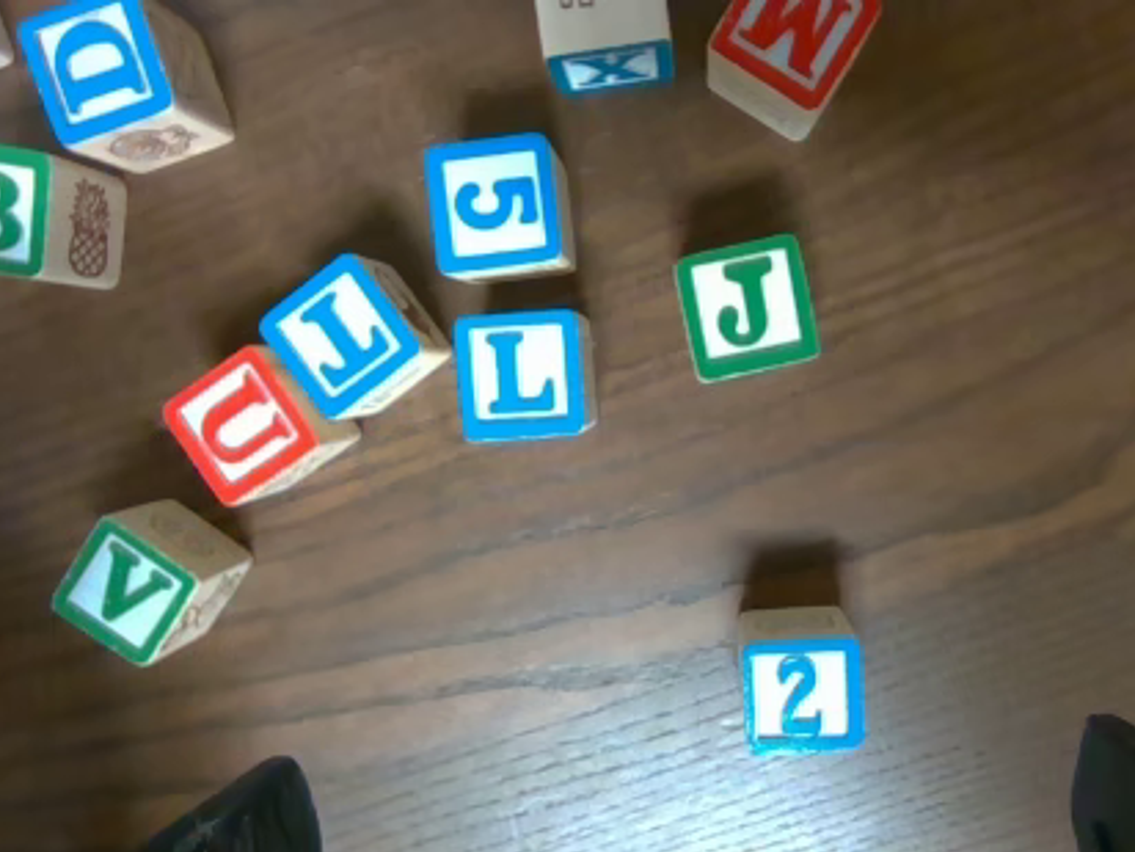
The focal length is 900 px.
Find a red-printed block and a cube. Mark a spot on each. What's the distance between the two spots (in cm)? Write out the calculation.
Red-printed block: at (257, 439), depth ≈ 22.0 cm
Cube: at (797, 643), depth ≈ 22.3 cm
Gap across the image ≈ 14.3 cm
Depth gap = 22.3 − 22.0 = 0.3 cm
Total distance = √(gap across the image² + depth gap²) = √(14.3² + 0.3²) = 14.3 cm
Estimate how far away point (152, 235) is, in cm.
24.4
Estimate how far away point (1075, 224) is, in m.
0.237
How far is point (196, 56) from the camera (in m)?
0.230
